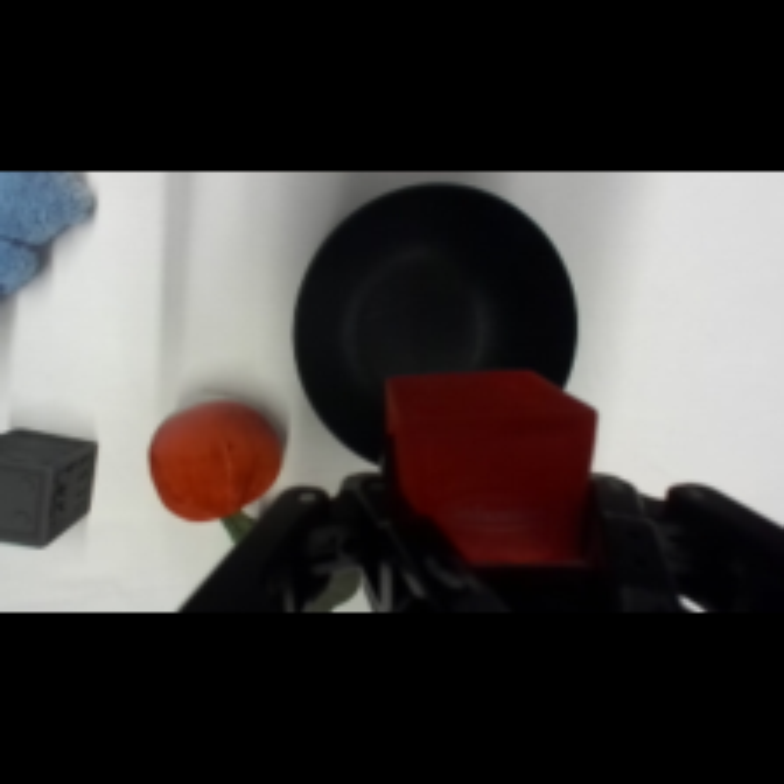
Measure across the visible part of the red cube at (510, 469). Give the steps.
Physical span ≈ 5.1 cm
Opposite edges: (397, 469), (589, 469)
Apparent span = 589 − 397 = 192 px
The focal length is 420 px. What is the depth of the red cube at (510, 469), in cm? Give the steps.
Distance from the camera = focal length × physical span / apparent span = 420 × 5.1 / 192 = 11.2 cm
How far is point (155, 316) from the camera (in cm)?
29.2
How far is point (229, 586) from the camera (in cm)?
7.9
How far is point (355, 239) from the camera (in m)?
0.260
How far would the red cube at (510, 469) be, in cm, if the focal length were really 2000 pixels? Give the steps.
Distance from the camera = focal length × physical span / apparent span = 2000 × 5.1 / 192 = 53.1 cm
